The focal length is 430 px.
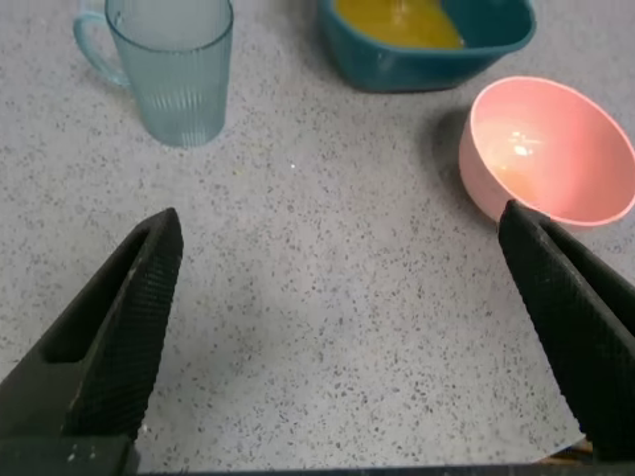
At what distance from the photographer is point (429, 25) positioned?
48.2 centimetres

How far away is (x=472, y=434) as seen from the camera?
30.4cm

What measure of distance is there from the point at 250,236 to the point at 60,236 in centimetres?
14.2

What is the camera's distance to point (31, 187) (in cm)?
32.7

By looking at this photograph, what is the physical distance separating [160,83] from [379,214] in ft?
0.655

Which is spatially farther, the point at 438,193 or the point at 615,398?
the point at 438,193

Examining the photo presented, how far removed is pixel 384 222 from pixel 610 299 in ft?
0.922

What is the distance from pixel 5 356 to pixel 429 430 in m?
0.288

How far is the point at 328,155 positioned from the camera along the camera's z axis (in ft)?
1.282

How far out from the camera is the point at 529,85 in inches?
14.68

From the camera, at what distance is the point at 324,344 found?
1.029 ft

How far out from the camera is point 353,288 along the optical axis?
1.106 feet

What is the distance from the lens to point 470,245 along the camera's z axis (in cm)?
37.4

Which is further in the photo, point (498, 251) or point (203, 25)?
point (498, 251)

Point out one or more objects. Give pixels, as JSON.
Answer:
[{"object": "tub", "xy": [496, 39]}]

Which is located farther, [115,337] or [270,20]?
[270,20]

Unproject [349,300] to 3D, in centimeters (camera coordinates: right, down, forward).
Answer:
(2.5, 4.9, 33.2)

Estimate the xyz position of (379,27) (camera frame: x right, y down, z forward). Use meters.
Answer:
(0.068, -0.233, 0.471)
